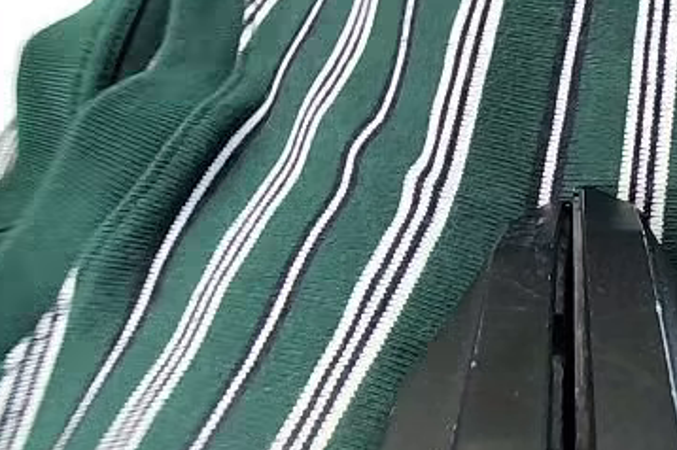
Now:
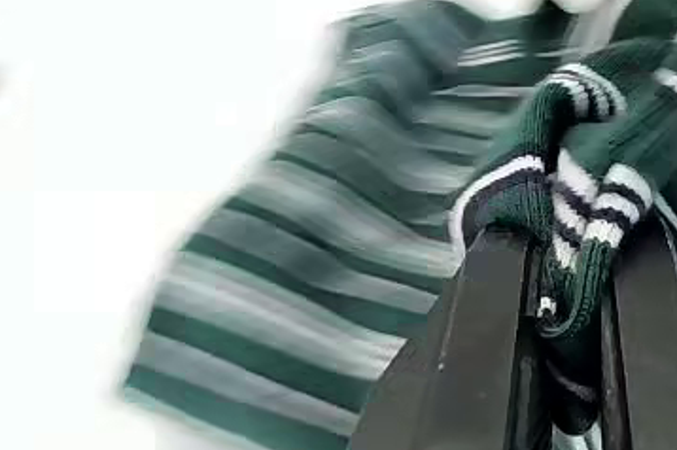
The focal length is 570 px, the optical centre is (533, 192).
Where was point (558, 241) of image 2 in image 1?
moved
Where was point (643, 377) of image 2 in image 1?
on the gripper
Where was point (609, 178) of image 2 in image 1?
moved
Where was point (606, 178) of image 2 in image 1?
moved
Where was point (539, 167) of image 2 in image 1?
moved
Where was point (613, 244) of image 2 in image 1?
moved
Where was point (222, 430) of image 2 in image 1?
out of view
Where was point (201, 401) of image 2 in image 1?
out of view
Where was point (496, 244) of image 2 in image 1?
on the gripper
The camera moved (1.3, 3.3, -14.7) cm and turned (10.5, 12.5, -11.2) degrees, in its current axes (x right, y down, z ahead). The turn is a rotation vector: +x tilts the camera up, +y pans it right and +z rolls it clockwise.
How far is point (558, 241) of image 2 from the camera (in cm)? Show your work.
Match in image 1: it moved, so can't triangulate
Depth by eye ≈ 7.4 cm
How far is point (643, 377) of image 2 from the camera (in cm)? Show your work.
Match in image 1: it moves with the camera, so can't triangulate
Depth by eye ≈ 5.8 cm
